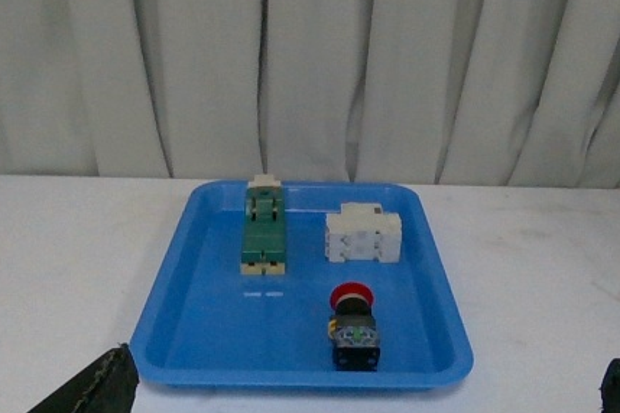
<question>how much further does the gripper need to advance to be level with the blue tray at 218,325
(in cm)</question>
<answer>~32.2 cm.</answer>
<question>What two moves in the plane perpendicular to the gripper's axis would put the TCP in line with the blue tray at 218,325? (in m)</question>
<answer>0.086 m left; 0.256 m down.</answer>
